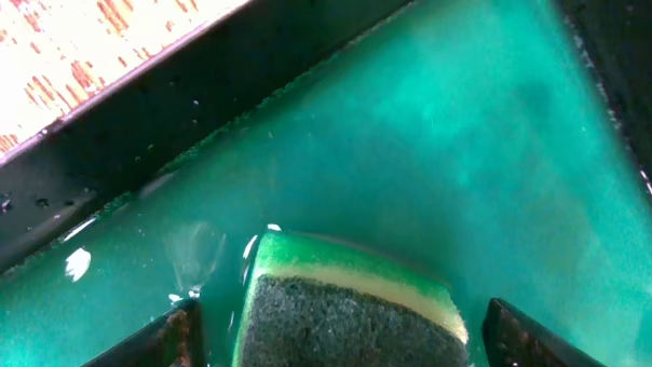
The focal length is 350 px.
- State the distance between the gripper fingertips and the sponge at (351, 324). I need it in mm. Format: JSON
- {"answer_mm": 17}
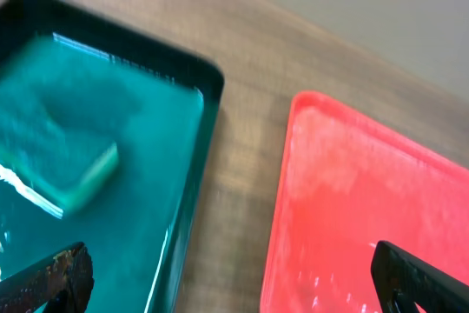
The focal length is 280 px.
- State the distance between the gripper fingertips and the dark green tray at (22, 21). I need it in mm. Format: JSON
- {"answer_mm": 276}
